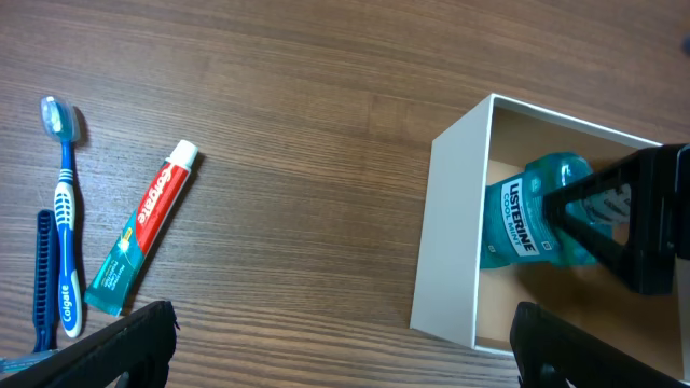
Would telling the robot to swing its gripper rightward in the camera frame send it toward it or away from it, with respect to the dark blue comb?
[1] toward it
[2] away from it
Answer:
[2] away from it
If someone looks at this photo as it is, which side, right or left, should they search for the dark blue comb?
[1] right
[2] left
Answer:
[2] left
